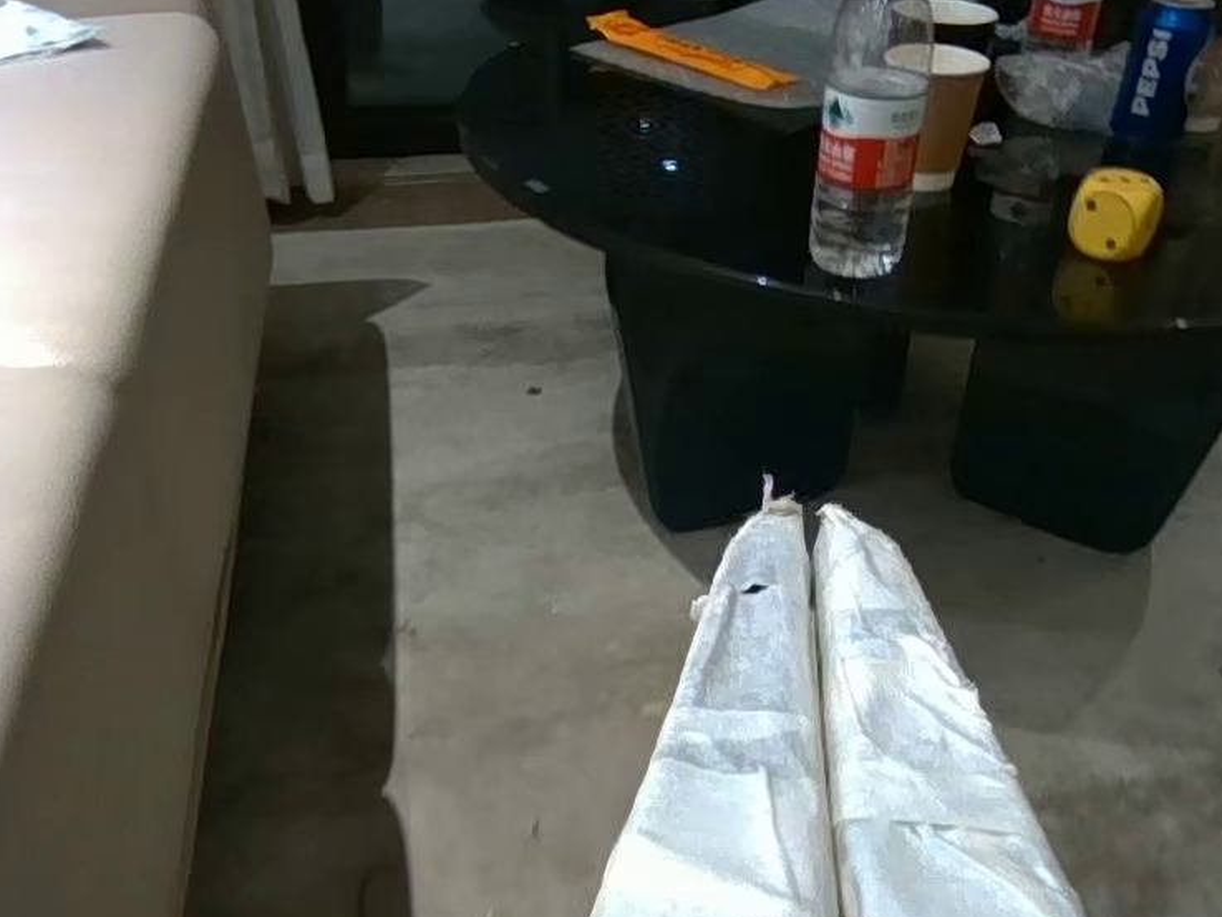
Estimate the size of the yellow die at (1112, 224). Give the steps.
Actual size ≈ 6.2 cm
Opposite edges: (1104, 258), (1126, 170)
Apparent size = √((1126 − 1104)² + (258 − 170)²) = 91 px
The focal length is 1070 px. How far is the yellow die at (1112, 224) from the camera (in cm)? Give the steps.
Depth = focal length × actual size ÷ apparent size = 1070 × 6.2 ÷ 91 = 72.9 cm
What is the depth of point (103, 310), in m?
0.698
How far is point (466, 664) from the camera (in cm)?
105.6
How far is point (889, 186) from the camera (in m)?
0.697
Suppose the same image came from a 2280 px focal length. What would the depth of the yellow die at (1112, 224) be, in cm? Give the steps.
Depth = focal length × actual size ÷ apparent size = 2280 × 6.2 ÷ 91 = 155.3 cm
